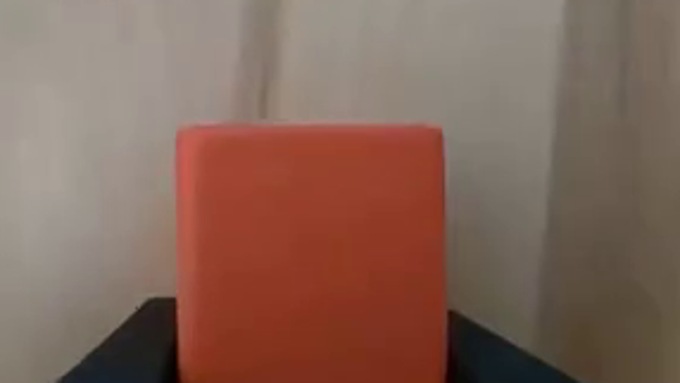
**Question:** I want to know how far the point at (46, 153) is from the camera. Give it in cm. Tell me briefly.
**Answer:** Maybe 10.3 centimeters.

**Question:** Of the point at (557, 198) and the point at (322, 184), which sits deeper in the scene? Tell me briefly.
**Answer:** The point at (557, 198) is further away.

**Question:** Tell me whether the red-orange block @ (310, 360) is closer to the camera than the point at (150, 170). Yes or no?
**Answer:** Yes.

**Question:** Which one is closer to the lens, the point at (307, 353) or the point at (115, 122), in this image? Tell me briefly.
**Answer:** The point at (307, 353), by the look of it.

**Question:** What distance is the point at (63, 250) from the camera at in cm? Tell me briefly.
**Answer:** The camera is 10.3 centimeters from the point at (63, 250).

